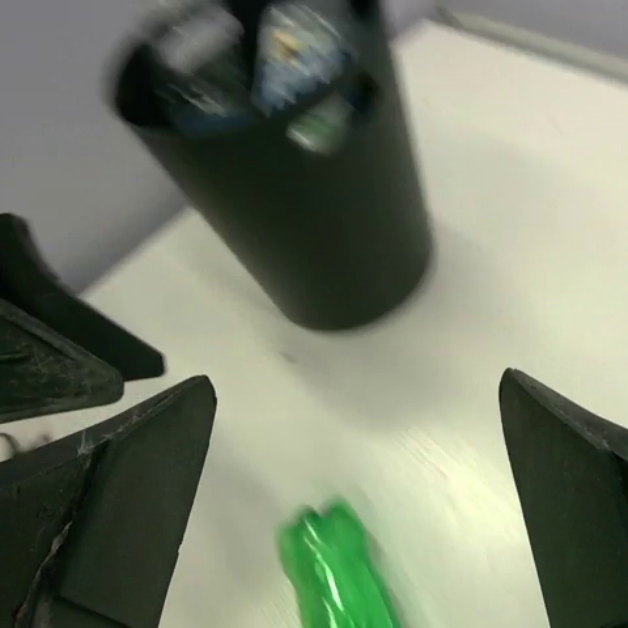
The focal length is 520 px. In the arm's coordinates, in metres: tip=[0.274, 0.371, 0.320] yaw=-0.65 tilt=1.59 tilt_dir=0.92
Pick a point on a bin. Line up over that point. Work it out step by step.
Bin: at (334, 223)
Spot straight below the gripper: (467, 599)
Error right in the picture ≈ -0.050 m
Error up in the picture ≈ 0.207 m
Picture right, in the arm's axes = (cos(yaw), sin(yaw)) = (cos(-0.65), sin(-0.65)) = (0.796, -0.605)
Picture up, in the arm's axes = (-sin(yaw), cos(yaw)) = (0.605, 0.796)
Move = error right × picture right + error up × picture up = -0.050 × (0.796, -0.605) + 0.207 × (0.605, 0.796) = (0.085, 0.195) m
New position = tip + move = (0.274, 0.371) + (0.085, 0.195) = (0.359, 0.566) m
Length of the move = √(0.085² + 0.195²) = 0.213 m
Already lined up (within 0.02 m)? 0.213 ≥ 0.02, so no
